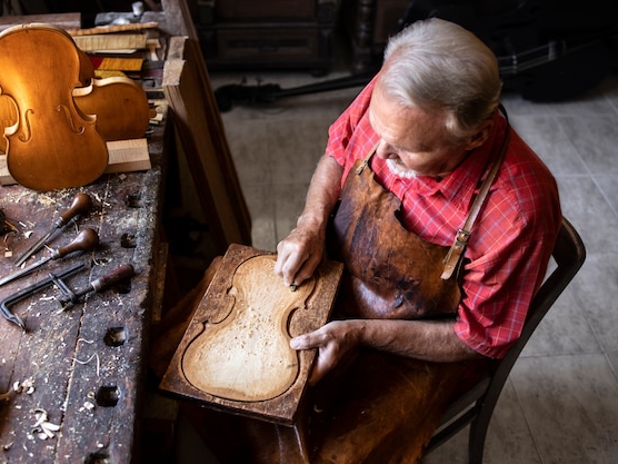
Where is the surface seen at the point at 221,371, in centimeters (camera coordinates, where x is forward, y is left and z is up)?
(125, 19, -30)

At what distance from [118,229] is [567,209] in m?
2.40

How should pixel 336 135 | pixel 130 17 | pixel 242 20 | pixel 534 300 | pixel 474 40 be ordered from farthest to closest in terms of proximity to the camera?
pixel 242 20 > pixel 130 17 > pixel 336 135 > pixel 534 300 > pixel 474 40

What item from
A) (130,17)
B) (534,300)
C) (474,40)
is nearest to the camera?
(474,40)

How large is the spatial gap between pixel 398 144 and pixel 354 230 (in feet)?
1.16

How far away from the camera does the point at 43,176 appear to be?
151 centimetres

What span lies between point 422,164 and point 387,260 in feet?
0.95

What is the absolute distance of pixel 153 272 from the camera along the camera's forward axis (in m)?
1.42

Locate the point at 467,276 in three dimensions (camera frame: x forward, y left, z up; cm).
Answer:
(137, -37, -11)

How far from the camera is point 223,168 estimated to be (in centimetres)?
231

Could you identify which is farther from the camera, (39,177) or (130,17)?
(130,17)

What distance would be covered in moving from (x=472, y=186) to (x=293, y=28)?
2.55 metres

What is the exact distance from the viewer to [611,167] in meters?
3.26

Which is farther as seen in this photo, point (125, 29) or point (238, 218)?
point (238, 218)

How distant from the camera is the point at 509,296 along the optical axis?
133 centimetres

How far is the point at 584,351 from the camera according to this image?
96.8 inches

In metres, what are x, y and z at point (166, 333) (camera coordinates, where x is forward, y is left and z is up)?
(1.47, 0.37, -0.26)

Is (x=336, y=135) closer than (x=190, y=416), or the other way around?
(x=190, y=416)

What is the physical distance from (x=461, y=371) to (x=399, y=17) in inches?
106

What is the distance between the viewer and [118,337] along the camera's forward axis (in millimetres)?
1266

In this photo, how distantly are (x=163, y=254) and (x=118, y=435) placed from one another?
61 centimetres

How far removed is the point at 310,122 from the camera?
3518 mm

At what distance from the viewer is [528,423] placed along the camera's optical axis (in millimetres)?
2240
